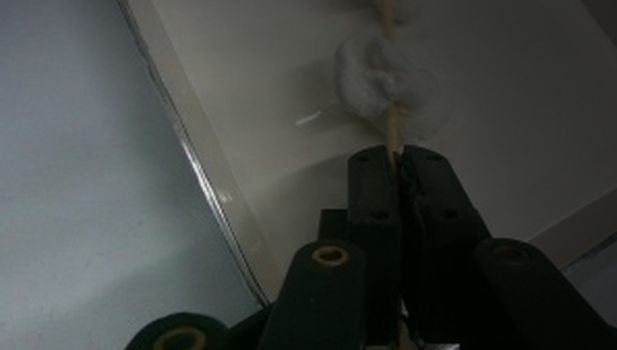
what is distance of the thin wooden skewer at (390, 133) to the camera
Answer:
about 10.0 cm
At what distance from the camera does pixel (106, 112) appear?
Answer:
about 11.8 cm
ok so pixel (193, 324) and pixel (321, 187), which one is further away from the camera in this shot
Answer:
pixel (321, 187)
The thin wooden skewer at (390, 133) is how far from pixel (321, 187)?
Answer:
about 2.4 cm
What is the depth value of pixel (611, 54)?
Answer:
about 14.1 cm
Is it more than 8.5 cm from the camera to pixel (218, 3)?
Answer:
yes
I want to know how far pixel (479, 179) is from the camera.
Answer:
about 12.0 cm
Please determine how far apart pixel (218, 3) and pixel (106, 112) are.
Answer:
about 4.4 cm
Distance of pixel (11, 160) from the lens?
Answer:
about 11.1 cm
